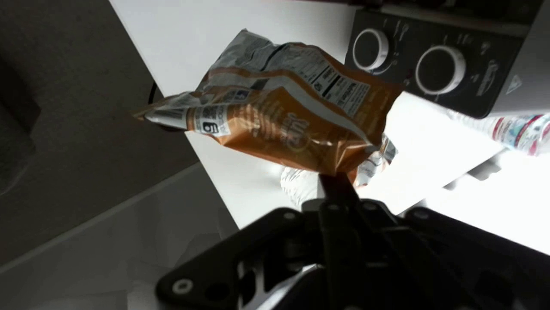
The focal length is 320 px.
Question: Would moving the knob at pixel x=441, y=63 leftward in the camera view bring it horizontally closer to the packet at pixel x=293, y=109?
Answer: yes

Question: If you numbered the knob and the packet at pixel x=293, y=109 from left to right, which would get number 1: the knob or the packet at pixel x=293, y=109?
Answer: the packet

Question: Applying a synthetic depth-of-field filter focused right near the lens, which would lose less detail, the packet at pixel x=293, y=109 or the knob?
Answer: the packet

